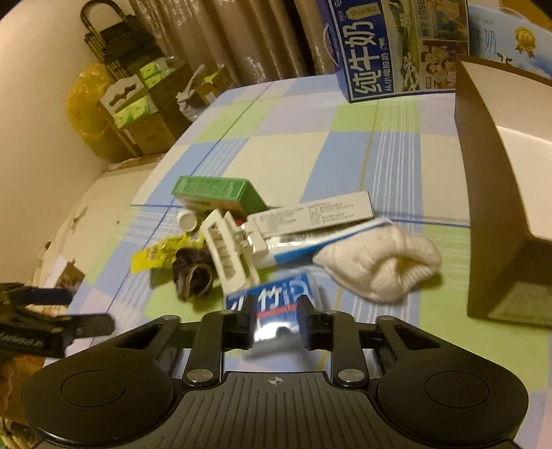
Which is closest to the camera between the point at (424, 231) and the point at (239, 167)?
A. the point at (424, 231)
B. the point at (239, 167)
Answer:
A
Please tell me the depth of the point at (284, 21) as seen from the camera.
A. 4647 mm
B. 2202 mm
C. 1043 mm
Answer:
C
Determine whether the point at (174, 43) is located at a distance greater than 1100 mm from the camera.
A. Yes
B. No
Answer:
A
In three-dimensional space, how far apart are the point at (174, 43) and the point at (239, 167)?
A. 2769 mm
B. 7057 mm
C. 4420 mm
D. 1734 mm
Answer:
D
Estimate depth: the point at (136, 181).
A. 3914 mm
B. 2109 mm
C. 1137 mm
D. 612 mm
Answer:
C
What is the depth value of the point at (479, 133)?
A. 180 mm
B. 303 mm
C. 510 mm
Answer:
A
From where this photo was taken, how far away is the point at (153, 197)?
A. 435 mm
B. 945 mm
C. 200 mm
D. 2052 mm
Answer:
A
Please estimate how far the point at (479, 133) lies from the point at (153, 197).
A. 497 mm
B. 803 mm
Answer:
A
